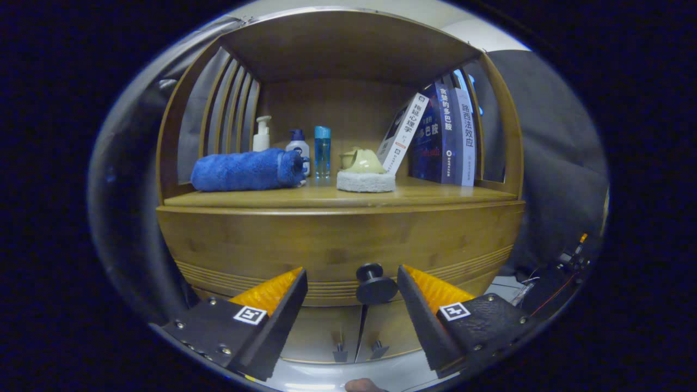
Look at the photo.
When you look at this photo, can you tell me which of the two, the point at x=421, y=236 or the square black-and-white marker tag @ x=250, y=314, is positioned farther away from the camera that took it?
the point at x=421, y=236
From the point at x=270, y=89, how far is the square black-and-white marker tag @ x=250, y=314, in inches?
24.7 in
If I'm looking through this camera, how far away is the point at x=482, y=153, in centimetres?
28.4 cm
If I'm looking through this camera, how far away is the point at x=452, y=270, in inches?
7.7 in
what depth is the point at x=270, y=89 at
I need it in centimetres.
40.8 cm
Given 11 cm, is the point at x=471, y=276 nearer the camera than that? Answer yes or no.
no
